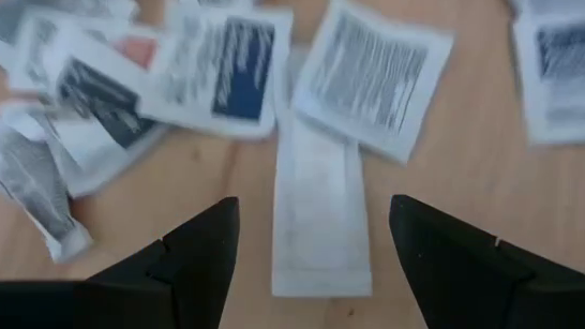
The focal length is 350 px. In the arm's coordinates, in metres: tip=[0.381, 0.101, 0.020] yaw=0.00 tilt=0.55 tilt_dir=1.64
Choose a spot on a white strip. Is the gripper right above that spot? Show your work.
White strip: at (318, 215)
Spot straight below the gripper: (311, 208)
Offset right in the picture ≈ 0.003 m
Offset up in the picture ≈ -0.002 m
Picture right, in the arm's axes = (cos(yaw), sin(yaw)) = (cos(0.00), sin(0.00)) = (1.000, 0.000)
Picture up, in the arm's axes = (-sin(yaw), cos(yaw)) = (0.000, 1.000)
Move = offset right × picture right + offset up × picture up = 0.003 × (1.000, 0.000) + (-0.002) × (0.000, 1.000) = (0.003, -0.002) m
New position = tip + move = (0.381, 0.101) + (0.003, -0.002) = (0.384, 0.099) m
Length of the move = √(0.003² + (-0.002)²) = 0.004 m
Lined up (within 0.02 m)? 0.004 < 0.02, so yes
